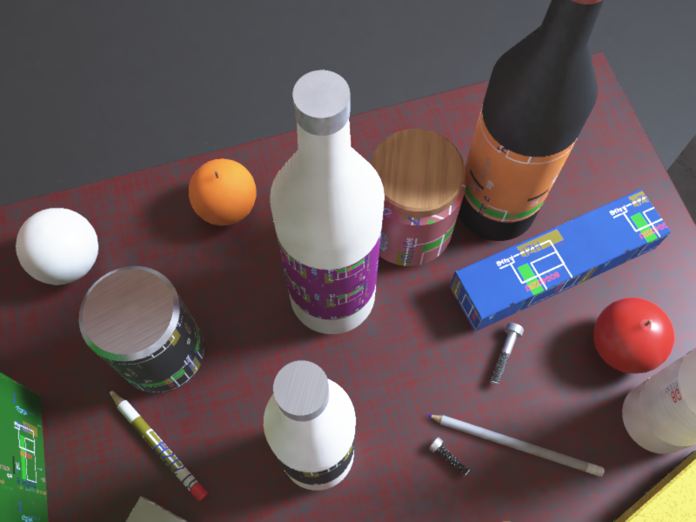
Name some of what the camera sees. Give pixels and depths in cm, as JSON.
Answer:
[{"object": "pen", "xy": [159, 447], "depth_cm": 60.6}, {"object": "bolt", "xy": [506, 351], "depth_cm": 63.6}]

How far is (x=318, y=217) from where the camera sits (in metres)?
0.464

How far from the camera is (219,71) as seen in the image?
6.092ft

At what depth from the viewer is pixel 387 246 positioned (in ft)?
2.121

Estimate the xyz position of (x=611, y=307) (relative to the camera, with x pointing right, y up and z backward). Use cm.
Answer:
(21.8, -3.9, -61.8)

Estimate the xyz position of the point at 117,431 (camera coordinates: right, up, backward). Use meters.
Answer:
(-0.192, -0.142, -0.621)

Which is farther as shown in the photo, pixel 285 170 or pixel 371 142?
pixel 371 142

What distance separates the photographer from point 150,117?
5.920ft

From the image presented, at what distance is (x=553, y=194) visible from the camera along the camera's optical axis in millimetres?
707

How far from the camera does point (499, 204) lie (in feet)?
2.047

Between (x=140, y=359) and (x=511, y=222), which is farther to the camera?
(x=511, y=222)

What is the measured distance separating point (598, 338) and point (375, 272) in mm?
196

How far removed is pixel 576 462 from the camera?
0.603 metres

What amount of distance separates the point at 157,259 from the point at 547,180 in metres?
0.350

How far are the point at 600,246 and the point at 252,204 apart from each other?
1.011 ft

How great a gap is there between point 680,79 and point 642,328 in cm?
147.3

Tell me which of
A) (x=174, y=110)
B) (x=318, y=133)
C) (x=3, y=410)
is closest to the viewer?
(x=318, y=133)

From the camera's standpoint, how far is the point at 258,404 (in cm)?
62.9
